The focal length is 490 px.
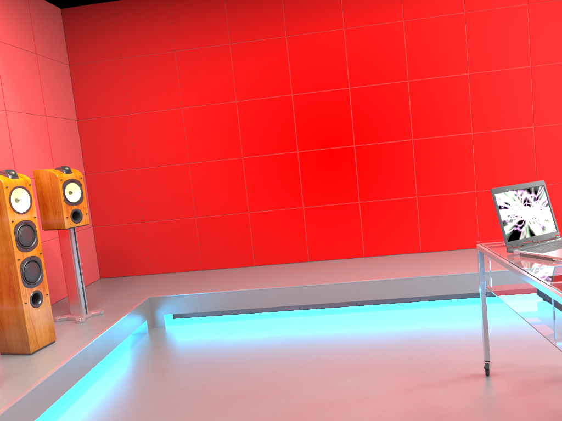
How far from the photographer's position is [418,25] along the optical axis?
409 centimetres

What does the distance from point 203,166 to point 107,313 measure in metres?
1.59

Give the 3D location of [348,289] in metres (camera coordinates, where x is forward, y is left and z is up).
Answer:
(3.60, -0.50, -0.58)

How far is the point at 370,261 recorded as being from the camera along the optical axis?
4.20 metres

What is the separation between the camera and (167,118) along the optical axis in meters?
4.40

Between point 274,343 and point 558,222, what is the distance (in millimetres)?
2715

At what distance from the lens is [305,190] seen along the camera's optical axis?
14.3ft

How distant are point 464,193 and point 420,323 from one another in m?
1.44

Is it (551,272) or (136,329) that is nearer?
(551,272)

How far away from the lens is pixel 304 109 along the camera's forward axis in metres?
4.27

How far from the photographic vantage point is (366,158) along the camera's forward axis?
14.0 ft

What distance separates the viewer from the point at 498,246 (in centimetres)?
228

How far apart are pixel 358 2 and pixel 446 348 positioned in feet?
9.47

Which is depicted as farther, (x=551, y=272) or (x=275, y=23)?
(x=275, y=23)

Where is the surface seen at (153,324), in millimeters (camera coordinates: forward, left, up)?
(3789, 993, -887)

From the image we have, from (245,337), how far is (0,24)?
287 cm

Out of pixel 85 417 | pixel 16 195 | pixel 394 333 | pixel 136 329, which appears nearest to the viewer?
pixel 85 417

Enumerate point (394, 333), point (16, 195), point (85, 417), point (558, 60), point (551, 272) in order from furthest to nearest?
point (558, 60) → point (394, 333) → point (16, 195) → point (85, 417) → point (551, 272)

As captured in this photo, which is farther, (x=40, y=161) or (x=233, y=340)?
(x=40, y=161)

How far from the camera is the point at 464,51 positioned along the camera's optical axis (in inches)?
161

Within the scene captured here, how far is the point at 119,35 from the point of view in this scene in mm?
4360

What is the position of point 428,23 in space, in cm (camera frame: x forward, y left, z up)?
(409, -124, 157)

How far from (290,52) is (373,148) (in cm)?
111
